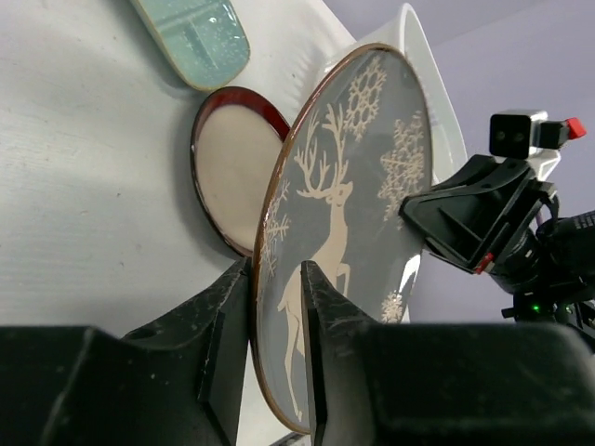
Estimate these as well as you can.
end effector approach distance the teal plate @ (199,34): 0.310 m.
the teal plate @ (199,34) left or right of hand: Left.
